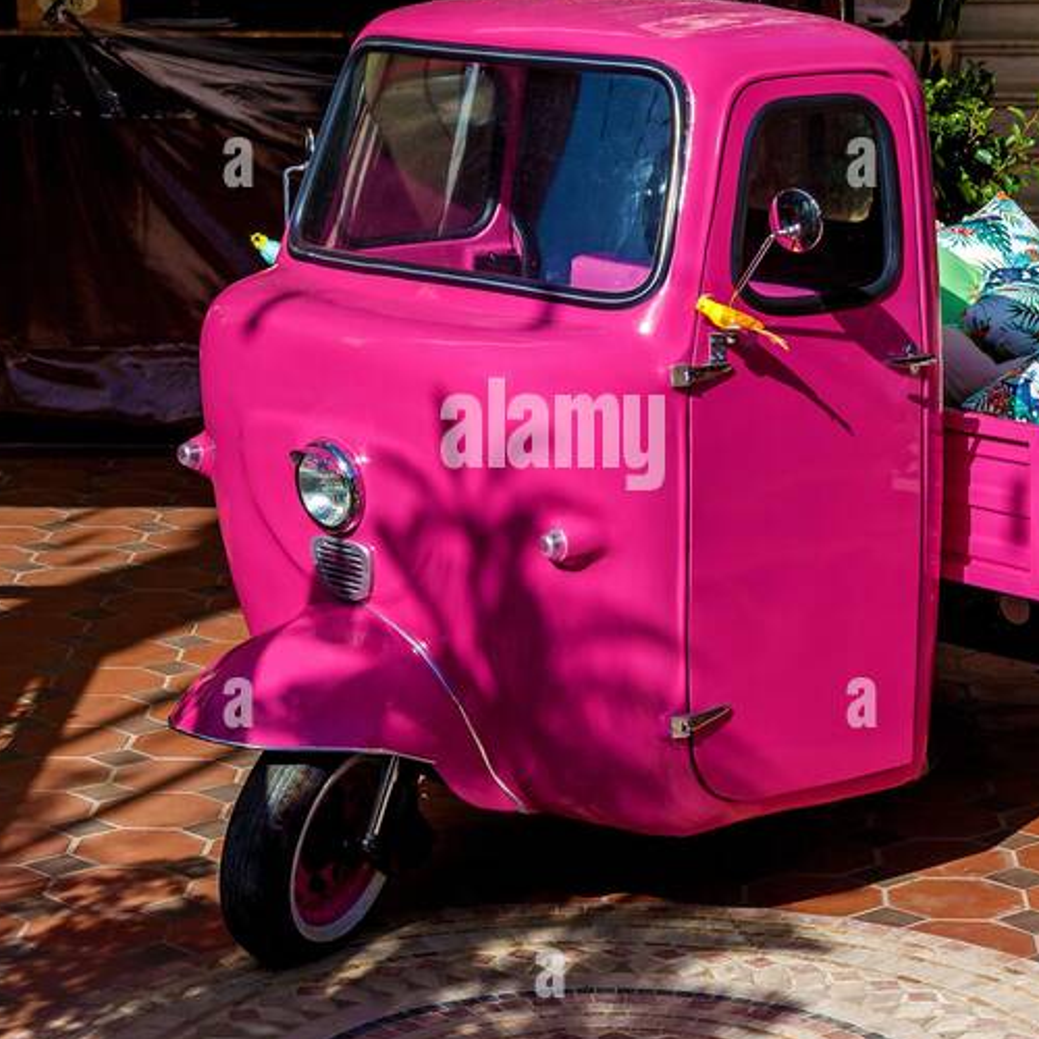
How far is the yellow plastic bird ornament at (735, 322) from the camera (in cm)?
679.3
